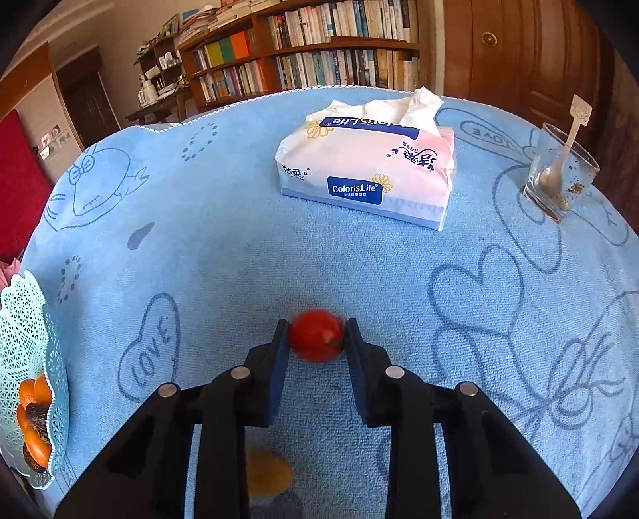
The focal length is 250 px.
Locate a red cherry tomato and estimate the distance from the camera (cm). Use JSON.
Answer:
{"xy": [316, 335], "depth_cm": 10.7}

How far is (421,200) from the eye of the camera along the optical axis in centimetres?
14.0

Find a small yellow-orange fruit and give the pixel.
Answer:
[266,475]

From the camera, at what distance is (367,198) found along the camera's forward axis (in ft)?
0.514

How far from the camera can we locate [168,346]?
0.431ft

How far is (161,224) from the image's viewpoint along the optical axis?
0.198 meters

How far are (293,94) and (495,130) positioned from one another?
0.282 m

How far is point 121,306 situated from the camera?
15.1cm

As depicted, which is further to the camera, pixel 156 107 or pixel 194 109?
pixel 194 109

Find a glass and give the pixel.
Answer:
[561,175]

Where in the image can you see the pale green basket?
[28,319]

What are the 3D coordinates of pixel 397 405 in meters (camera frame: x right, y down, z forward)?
(0.024, 0.043, 0.063)

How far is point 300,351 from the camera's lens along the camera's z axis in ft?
0.362

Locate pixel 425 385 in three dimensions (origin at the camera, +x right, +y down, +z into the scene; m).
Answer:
(0.035, 0.040, 0.067)

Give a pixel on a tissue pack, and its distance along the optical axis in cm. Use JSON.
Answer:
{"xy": [370, 167], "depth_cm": 14.3}

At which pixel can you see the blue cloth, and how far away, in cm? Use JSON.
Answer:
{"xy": [224, 247], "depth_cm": 16.9}

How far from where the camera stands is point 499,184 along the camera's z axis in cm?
17.5

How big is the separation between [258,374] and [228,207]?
157 mm

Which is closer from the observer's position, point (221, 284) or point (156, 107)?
point (221, 284)

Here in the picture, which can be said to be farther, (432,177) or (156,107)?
(156,107)

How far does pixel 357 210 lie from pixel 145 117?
10.219 ft

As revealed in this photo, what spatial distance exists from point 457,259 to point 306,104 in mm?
266

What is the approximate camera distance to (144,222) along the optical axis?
206mm
